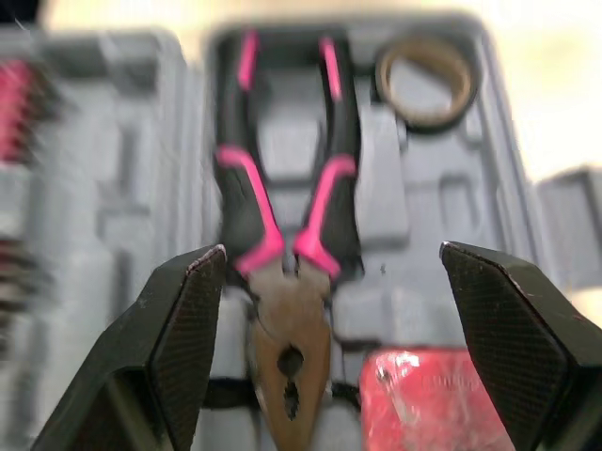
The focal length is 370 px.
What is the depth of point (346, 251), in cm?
12.8
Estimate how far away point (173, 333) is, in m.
0.064
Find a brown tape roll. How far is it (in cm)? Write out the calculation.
Pixel: (431, 54)
Opposite edges: (394, 44), (458, 118)
Apparent size = sqrt((458 - 394)^2 + (118 - 44)^2) = 98 px
Real size ≈ 4.2 cm
Depth = focal length * real size / apparent size = 370 * 4.2 / 98 = 15.9 cm
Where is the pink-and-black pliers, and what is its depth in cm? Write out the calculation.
Pixel: (289, 356)
Opposite edges: (220, 241), (359, 242)
Apparent size = sqrt((359 - 220)^2 + (242 - 241)^2) = 139 px
Real size ≈ 4.8 cm
Depth = focal length * real size / apparent size = 370 * 4.8 / 139 = 12.8 cm
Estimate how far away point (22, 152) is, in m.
0.149
